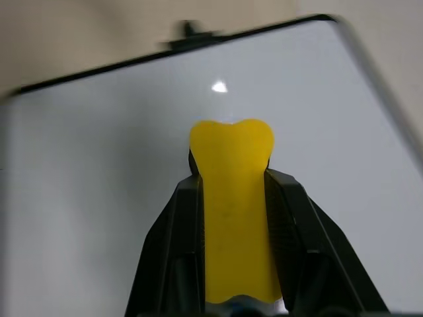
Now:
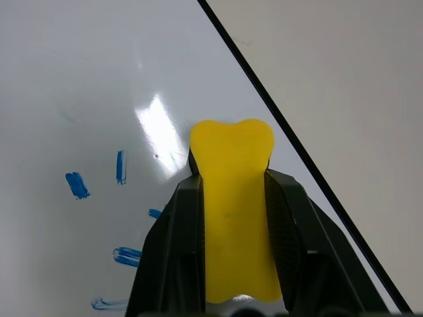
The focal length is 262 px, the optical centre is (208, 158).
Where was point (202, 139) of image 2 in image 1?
moved
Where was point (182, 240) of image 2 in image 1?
on the gripper
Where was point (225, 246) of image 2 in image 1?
moved
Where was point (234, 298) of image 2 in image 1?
moved
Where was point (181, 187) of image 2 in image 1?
on the gripper
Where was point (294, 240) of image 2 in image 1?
on the gripper
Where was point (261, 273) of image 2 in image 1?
moved
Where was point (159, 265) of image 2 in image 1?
on the gripper
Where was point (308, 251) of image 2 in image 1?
on the gripper
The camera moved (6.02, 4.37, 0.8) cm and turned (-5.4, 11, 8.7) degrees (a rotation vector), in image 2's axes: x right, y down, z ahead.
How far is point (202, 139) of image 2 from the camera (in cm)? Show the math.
Same point in image 1: it moved, so can't triangulate
Depth ~ 9.8 cm
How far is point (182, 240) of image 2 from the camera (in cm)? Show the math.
Same point in image 1: it moves with the camera, so can't triangulate
Depth ~ 6.4 cm
